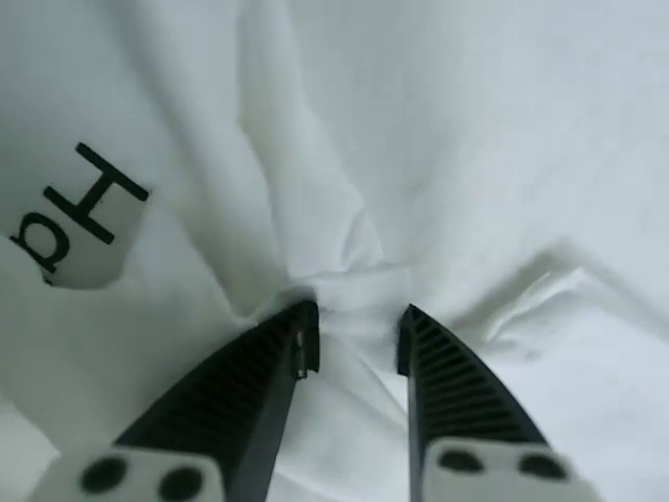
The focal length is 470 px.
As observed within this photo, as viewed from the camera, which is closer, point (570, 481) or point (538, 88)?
point (570, 481)

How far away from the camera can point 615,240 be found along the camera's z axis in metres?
0.118

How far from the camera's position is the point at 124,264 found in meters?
0.120

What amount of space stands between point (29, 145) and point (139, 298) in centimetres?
4.4

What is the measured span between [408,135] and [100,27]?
0.070 metres

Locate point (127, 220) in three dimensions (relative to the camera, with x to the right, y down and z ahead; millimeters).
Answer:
(-53, -8, 115)

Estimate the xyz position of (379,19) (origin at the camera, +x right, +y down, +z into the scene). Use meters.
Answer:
(0.007, -0.049, 0.100)

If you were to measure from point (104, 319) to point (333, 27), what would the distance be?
0.094 metres

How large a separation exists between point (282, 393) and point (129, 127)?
70 mm

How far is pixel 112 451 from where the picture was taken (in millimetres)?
76

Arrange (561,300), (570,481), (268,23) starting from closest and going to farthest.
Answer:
(570,481), (268,23), (561,300)

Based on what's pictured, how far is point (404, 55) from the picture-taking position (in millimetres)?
102

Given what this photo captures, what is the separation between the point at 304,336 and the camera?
0.403 feet

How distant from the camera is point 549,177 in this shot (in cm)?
11.2

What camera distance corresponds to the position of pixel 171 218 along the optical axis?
11.5cm

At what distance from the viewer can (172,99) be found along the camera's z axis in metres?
0.104

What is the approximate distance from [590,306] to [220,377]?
9.4cm

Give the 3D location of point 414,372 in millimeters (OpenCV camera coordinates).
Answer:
(15, 27, 104)

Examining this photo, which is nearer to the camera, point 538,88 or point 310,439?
point 538,88

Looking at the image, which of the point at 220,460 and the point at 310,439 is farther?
the point at 310,439

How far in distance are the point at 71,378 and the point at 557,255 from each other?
0.445 ft

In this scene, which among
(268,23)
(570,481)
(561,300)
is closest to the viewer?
(570,481)

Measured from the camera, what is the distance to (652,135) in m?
0.108
